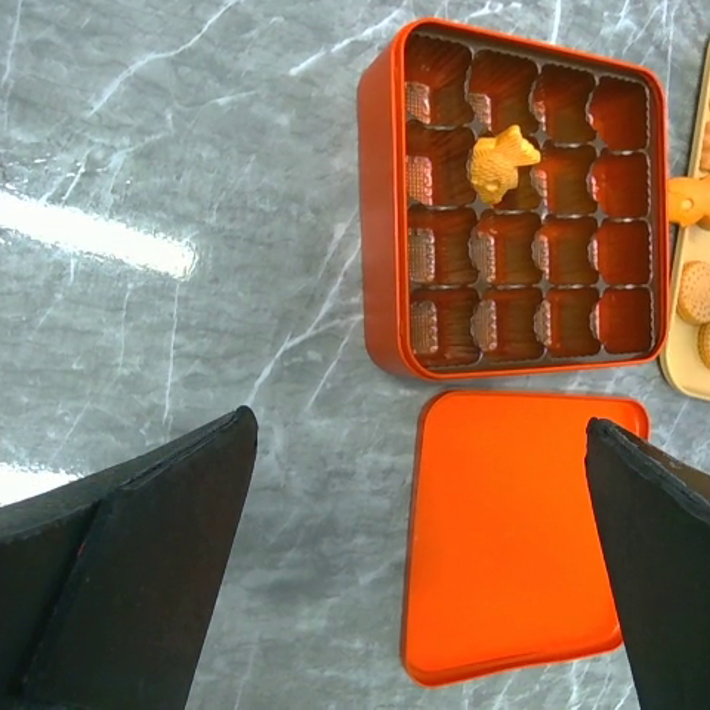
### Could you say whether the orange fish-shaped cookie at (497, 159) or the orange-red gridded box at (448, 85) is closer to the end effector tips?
It would be the orange fish-shaped cookie.

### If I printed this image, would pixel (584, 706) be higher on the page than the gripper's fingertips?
No.

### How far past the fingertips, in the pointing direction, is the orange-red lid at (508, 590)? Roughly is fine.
Still 5 centimetres.

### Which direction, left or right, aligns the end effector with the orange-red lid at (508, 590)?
Right, no doubt.

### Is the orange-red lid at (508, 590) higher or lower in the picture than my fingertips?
The orange-red lid at (508, 590) is lower in the picture.

